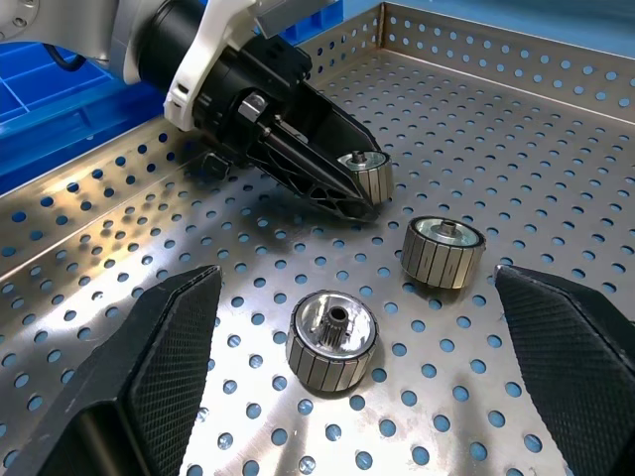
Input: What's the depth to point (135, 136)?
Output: 23.5 cm
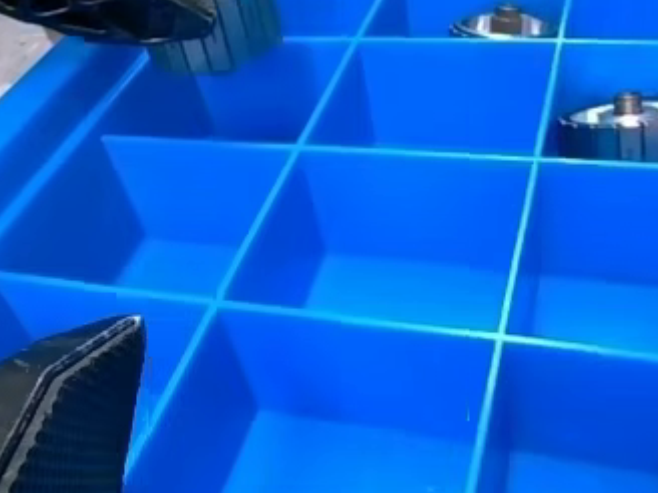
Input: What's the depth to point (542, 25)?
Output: 22.5 cm
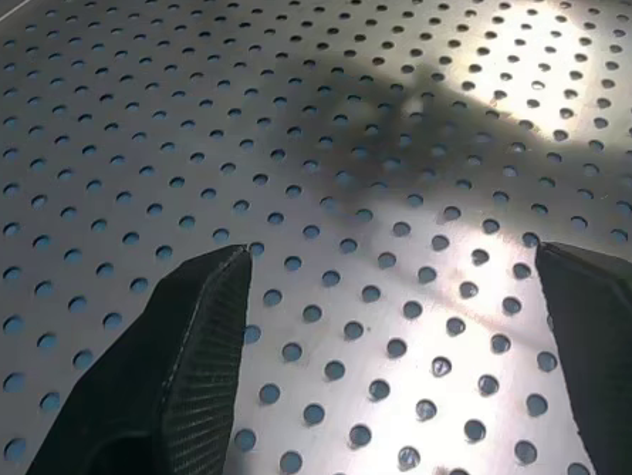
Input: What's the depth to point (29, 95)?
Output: 25.9 cm
